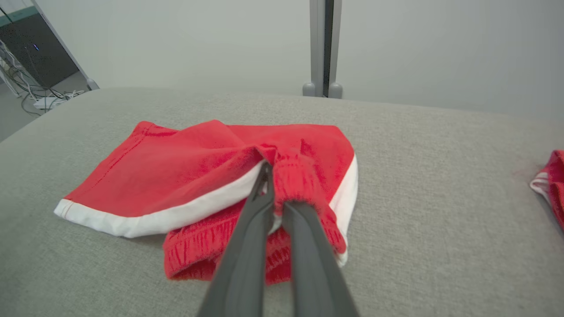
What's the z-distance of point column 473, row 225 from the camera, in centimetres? 17 cm.
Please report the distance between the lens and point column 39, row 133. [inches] 15 in.
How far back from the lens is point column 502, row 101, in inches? 20 in.
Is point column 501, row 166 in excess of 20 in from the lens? No.
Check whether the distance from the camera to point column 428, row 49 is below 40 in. Yes.
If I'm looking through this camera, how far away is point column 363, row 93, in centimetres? 62 cm.
